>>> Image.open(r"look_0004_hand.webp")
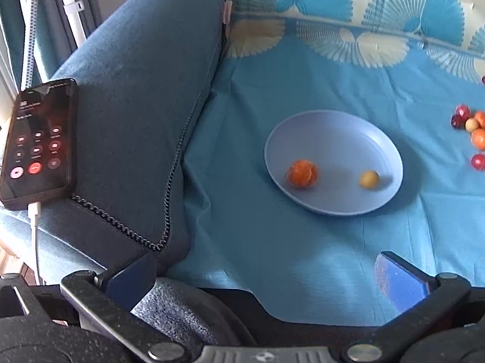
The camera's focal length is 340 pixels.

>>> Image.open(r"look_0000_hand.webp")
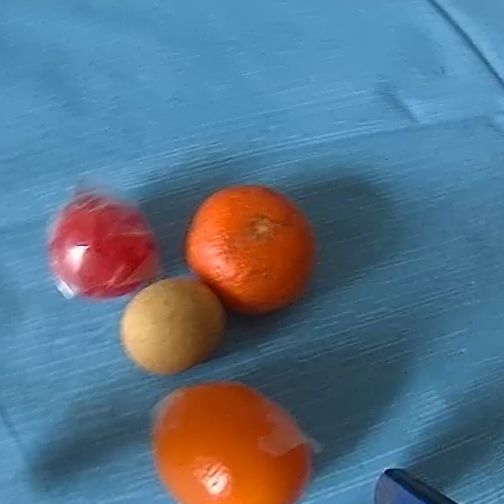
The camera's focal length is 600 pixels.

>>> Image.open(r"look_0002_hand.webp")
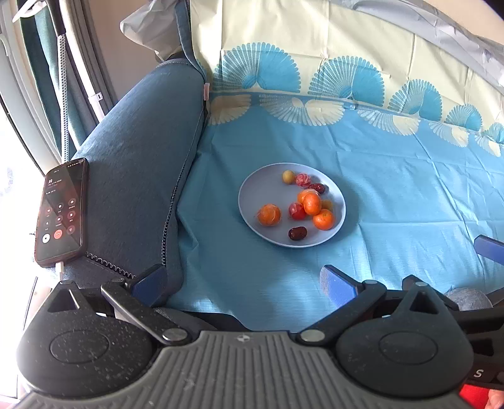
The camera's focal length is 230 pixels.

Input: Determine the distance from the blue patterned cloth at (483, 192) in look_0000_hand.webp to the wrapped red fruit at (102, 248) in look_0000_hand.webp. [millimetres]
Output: About 137 mm.
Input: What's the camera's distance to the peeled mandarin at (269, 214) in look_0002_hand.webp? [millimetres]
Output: That's 393 mm.
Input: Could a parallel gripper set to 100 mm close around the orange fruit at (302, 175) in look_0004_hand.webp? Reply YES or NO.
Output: YES
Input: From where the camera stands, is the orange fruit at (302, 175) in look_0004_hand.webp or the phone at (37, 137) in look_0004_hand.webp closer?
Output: Should be the phone.
